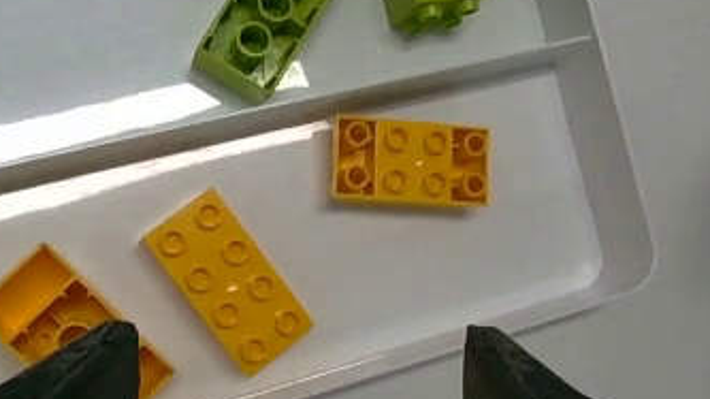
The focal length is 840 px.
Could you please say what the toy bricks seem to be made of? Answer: They seem to be made of plastic.
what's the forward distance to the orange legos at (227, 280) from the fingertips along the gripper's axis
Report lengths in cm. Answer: about 10 cm
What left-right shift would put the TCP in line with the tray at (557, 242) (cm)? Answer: 10 cm right
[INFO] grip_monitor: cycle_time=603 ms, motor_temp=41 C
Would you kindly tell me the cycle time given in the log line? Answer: The cycle time is 603 ms.
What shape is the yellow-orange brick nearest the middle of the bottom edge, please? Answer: A rectangular block with round studs
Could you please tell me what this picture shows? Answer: It shows yellow-orange and green toy building bricks lying in a white divided tray, with two dark gripper tips at the bottom edge.
